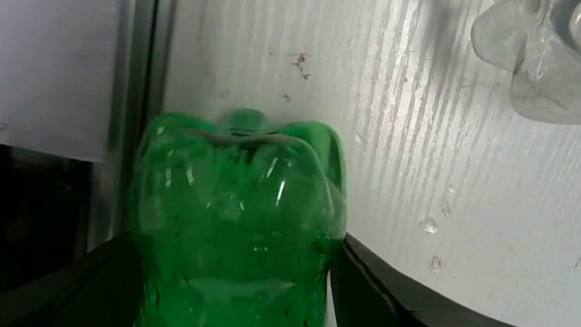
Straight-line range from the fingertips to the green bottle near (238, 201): 1.5 in.
